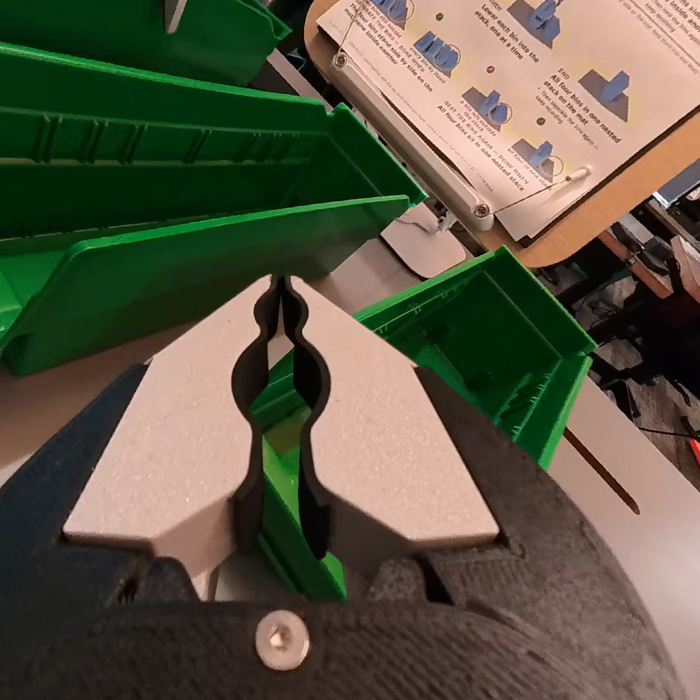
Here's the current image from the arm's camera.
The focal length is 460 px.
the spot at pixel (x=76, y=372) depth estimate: 8.2in.
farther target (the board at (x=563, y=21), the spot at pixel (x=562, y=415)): The board at (x=563, y=21).
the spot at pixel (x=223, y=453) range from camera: 2.9in.
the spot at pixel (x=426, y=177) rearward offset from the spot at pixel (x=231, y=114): 6.3in.
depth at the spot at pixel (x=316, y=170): 14.7in.
